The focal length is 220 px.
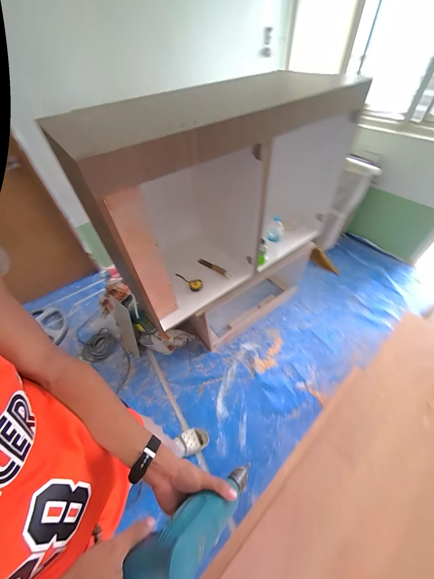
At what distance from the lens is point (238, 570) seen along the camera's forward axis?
0.552 meters

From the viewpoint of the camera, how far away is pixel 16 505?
257 mm

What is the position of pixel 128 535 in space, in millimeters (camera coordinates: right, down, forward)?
(-125, 346, 313)

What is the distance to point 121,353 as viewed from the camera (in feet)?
5.221

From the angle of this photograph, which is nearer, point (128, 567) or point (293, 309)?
point (128, 567)

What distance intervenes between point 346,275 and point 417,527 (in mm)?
1662

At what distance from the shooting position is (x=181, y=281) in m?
1.277

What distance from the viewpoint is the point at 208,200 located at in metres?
1.176

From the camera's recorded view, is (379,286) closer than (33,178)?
No

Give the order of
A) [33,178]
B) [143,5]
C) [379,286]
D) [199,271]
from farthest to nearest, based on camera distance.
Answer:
[379,286] → [33,178] → [199,271] → [143,5]

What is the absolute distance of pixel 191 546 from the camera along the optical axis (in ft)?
0.981

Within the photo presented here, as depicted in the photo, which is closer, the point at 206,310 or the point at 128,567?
the point at 128,567

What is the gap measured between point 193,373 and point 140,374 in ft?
1.197

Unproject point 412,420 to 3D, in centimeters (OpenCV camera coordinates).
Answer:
(59.6, 39.8, 67.9)

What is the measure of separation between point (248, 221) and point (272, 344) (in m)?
0.882

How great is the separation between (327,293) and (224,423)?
1.267 metres

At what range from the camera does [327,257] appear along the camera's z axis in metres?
2.020

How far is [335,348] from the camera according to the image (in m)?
1.497

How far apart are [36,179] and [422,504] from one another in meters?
2.356

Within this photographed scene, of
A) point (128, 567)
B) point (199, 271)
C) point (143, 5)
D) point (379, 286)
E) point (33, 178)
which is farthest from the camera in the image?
point (379, 286)

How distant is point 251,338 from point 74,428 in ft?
4.408

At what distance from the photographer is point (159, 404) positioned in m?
1.373

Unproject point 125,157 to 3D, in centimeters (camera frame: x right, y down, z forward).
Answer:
(-21.4, -31.0, 52.3)
